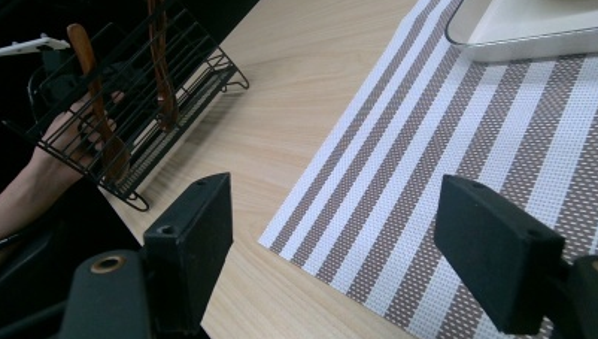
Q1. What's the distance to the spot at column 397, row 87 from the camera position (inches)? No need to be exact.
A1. 9 in.

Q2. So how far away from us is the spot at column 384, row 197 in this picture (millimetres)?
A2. 180 mm.

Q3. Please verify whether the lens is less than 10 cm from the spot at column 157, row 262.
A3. Yep.

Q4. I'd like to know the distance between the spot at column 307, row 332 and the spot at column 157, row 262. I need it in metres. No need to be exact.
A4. 0.11 m.

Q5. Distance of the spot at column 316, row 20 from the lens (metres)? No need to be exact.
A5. 0.43 m.

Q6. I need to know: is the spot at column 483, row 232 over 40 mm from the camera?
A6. Yep.

